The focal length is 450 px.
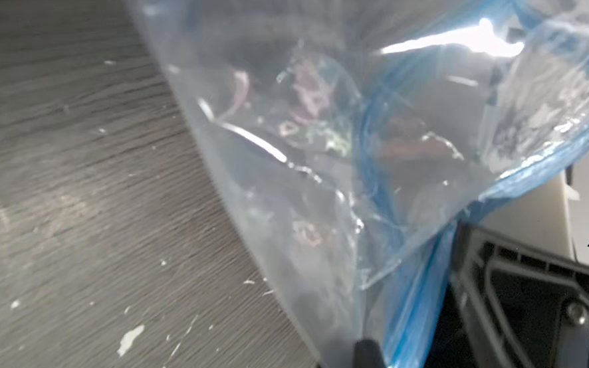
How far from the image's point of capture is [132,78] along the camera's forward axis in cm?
14.4

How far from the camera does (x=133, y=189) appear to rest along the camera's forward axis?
159mm

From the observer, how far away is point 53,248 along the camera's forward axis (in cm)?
14.4

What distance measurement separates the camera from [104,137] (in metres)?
0.14

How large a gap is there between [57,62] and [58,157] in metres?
0.03

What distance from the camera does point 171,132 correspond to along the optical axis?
163 millimetres

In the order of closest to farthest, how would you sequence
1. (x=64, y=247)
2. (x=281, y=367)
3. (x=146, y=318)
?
(x=64, y=247), (x=146, y=318), (x=281, y=367)

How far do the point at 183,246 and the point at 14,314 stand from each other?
0.06 m

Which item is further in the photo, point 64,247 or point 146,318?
point 146,318

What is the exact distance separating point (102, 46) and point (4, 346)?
84 millimetres

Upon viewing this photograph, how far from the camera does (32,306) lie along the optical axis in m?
0.14

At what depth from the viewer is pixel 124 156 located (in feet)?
0.50

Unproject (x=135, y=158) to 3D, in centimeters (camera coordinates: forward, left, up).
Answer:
(15.6, 5.2, 0.9)

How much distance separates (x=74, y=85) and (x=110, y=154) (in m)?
0.02

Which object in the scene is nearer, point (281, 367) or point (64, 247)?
point (64, 247)

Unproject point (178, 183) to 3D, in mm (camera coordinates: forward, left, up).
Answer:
(174, 42, 2)

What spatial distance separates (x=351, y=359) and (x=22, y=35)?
0.11 meters

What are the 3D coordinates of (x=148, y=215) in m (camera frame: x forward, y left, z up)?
(0.168, 0.050, -0.009)

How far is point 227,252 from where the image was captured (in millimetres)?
213

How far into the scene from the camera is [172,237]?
0.596 ft

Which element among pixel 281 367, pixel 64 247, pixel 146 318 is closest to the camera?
pixel 64 247
